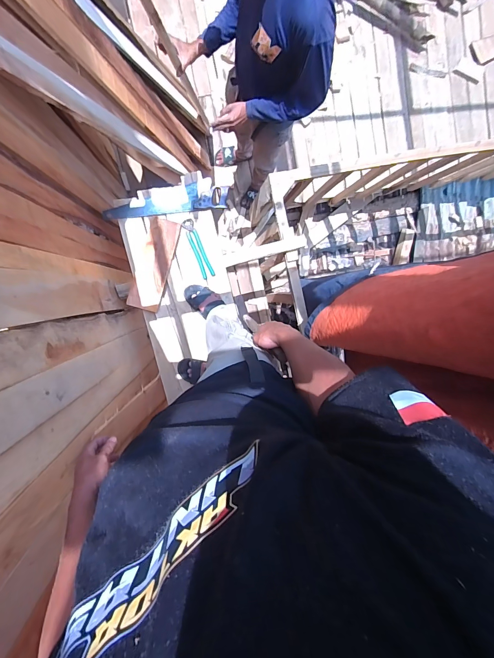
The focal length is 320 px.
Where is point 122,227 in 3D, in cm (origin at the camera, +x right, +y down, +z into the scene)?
(-49.1, -40.0, 126.0)

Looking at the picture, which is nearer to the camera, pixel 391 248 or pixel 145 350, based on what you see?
pixel 145 350

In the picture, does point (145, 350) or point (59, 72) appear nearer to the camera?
point (59, 72)

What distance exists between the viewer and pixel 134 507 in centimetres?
29.2

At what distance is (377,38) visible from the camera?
2078 mm

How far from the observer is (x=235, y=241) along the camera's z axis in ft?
6.953

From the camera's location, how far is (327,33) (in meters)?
0.849

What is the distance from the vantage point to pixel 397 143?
80.05 inches

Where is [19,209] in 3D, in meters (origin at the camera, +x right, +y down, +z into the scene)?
(-0.543, -0.286, 0.760)

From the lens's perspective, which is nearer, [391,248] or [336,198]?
[336,198]

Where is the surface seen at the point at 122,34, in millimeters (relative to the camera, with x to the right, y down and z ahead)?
(-461, -1089, 1177)

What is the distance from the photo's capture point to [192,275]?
130.7cm

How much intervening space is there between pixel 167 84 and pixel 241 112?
0.712m

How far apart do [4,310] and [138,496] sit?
0.526 meters

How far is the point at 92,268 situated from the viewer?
1.114 meters

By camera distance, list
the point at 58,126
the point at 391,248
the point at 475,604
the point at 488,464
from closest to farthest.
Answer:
the point at 475,604
the point at 488,464
the point at 58,126
the point at 391,248

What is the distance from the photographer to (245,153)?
1.896 m

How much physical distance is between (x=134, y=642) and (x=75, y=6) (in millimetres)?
1386

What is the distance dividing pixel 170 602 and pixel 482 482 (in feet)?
0.641

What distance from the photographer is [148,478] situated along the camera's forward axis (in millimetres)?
310

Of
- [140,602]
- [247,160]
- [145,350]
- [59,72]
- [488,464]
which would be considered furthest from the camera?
[247,160]

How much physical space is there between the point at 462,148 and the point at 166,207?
137.9 centimetres

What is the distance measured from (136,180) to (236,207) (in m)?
0.641
